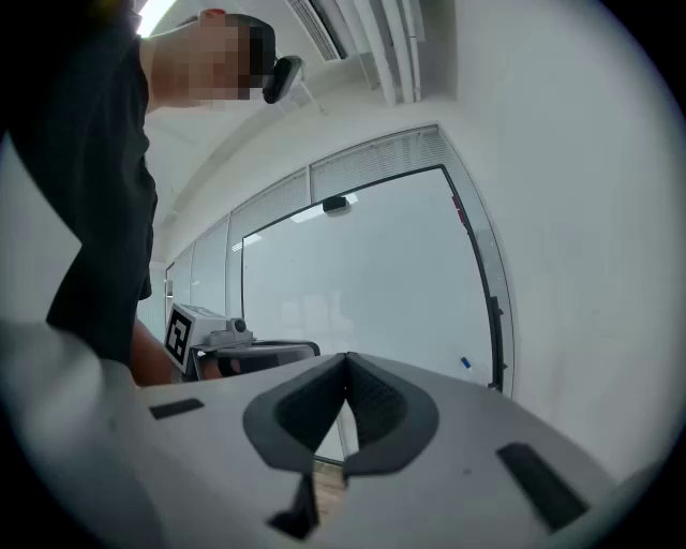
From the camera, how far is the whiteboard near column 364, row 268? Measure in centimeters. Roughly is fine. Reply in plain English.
Relative to the camera, the whiteboard near column 364, row 268 sits at a depth of 69 cm.

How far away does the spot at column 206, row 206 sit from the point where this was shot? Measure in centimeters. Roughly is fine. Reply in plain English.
The range from the camera to the spot at column 206, row 206 is 234 cm.

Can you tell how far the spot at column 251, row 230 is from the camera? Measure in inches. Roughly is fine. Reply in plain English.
In camera coordinates, the spot at column 251, row 230 has a depth of 64 in.

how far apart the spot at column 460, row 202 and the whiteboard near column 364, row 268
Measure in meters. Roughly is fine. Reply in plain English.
Measured in 3D, the distance from the spot at column 460, row 202 to the whiteboard near column 364, row 268 is 0.50 m.

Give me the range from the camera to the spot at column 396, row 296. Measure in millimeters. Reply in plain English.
In camera coordinates, the spot at column 396, row 296 has a depth of 621 mm.

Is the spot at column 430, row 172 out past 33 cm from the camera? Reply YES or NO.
YES.

